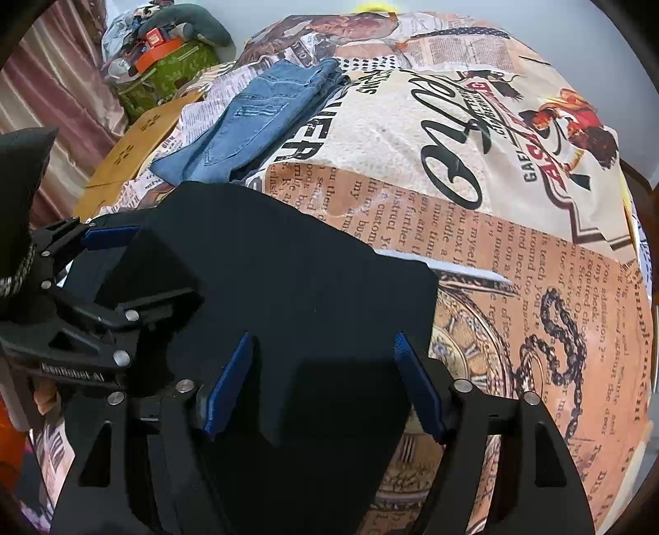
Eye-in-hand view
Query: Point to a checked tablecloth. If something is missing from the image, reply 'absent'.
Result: absent
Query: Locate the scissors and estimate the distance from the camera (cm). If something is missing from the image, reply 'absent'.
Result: absent
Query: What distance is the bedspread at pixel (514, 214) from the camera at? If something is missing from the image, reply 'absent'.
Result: 15.7 centimeters
